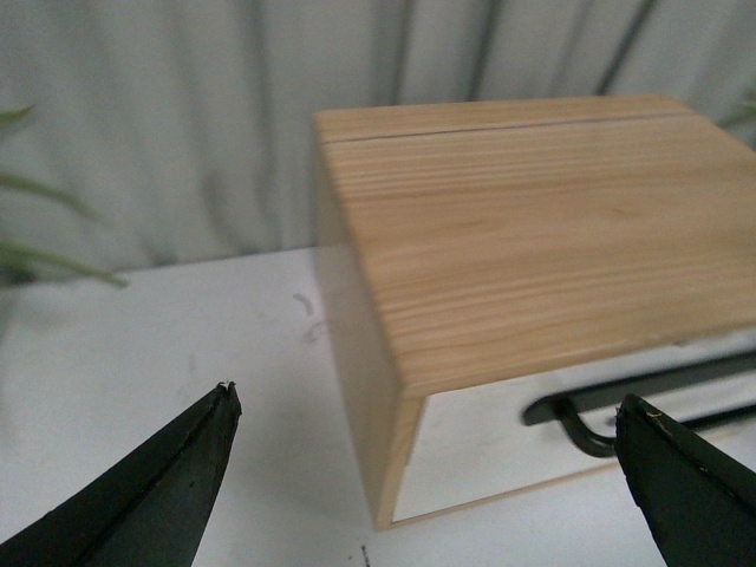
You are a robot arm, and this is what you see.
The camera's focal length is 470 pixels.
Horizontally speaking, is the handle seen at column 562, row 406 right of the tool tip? yes
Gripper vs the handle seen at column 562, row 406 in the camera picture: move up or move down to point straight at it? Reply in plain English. Shift down.
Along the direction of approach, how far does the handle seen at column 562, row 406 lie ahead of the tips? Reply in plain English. About 11.3 cm.
